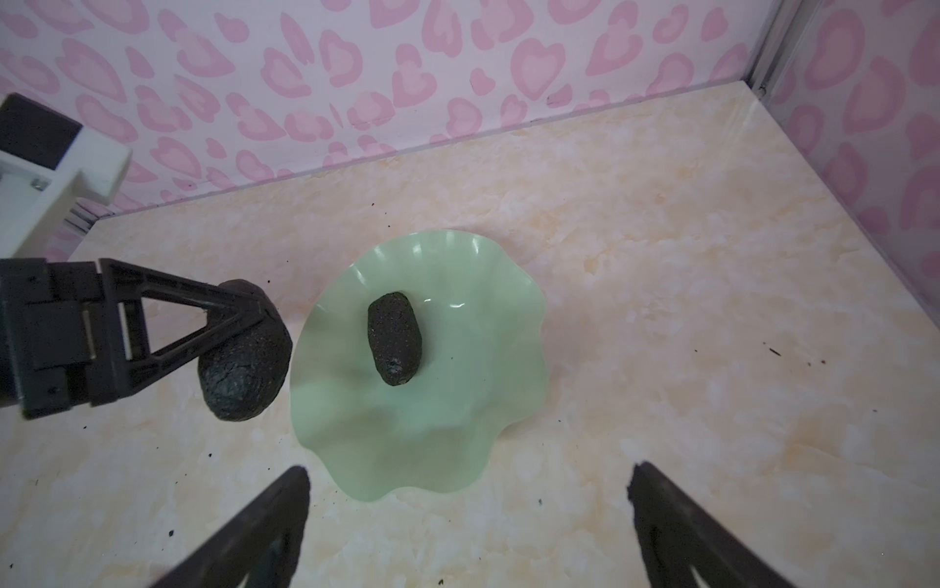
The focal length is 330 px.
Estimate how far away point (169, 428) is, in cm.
36.4
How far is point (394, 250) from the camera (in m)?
0.337
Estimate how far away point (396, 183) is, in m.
0.486
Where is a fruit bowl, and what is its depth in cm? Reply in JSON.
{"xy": [412, 433], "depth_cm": 29.4}
